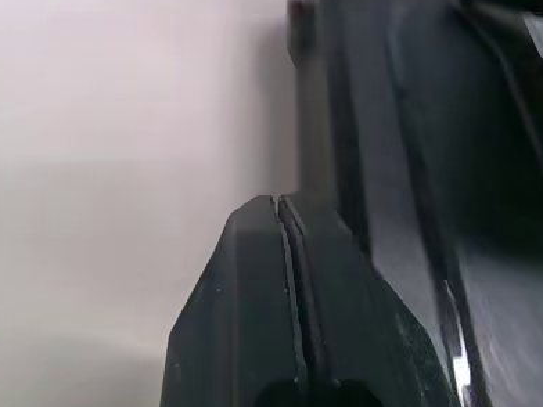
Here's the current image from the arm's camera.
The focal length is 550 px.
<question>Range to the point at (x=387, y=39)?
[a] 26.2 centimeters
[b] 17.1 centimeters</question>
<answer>[b]</answer>
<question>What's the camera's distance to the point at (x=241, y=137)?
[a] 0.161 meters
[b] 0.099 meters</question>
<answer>[a]</answer>
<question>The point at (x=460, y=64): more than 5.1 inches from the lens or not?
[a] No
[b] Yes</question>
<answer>[b]</answer>
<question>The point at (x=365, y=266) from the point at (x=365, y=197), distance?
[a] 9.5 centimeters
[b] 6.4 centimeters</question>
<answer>[b]</answer>
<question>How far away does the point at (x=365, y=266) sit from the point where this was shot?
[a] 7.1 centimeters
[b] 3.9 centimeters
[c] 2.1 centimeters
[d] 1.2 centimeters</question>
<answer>[a]</answer>
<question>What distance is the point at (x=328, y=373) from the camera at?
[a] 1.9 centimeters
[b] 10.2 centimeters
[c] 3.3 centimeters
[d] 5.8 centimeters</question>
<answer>[d]</answer>
